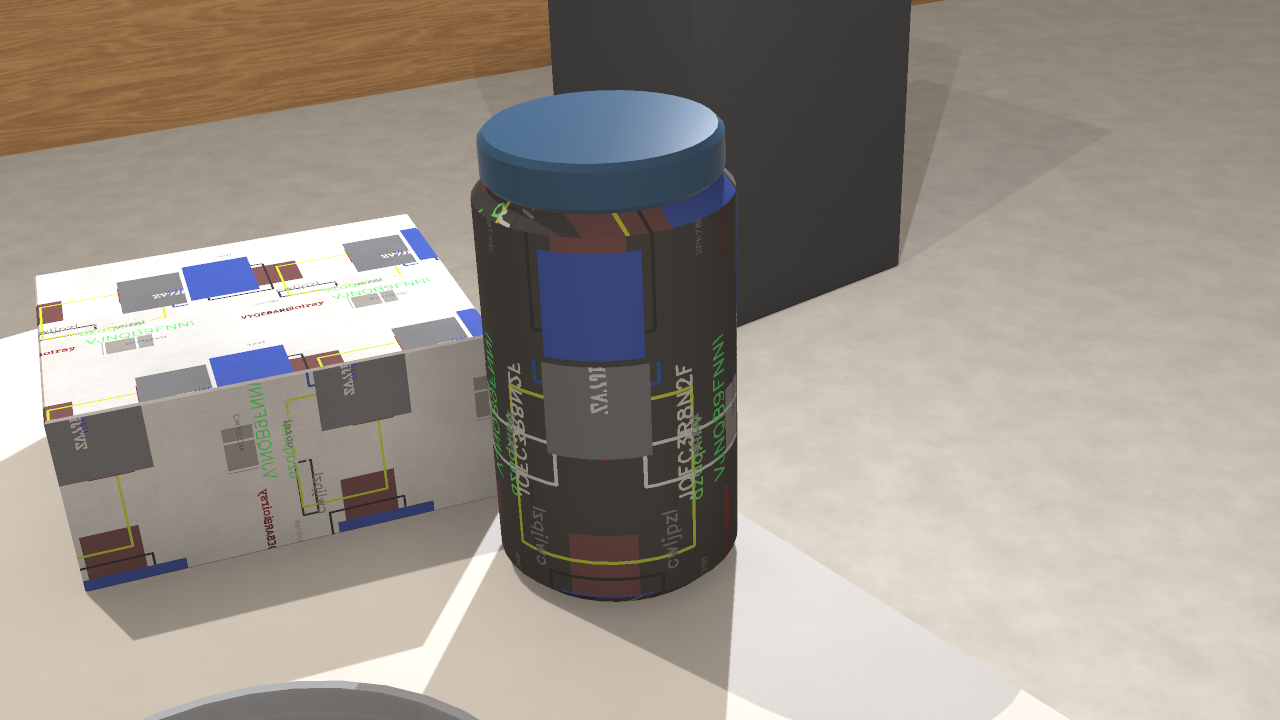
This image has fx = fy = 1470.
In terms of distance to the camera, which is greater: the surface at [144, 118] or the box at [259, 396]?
The surface at [144, 118]
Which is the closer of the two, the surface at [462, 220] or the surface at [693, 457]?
The surface at [693, 457]
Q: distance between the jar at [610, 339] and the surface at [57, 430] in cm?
About 18.1 cm
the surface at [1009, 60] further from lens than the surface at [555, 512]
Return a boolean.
True
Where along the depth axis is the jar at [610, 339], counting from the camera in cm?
About 42.6 cm
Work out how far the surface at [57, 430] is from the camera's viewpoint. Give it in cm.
About 46.3 cm
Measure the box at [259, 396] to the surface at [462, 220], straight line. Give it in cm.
About 213.0 cm
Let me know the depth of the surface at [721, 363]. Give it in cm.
About 45.1 cm
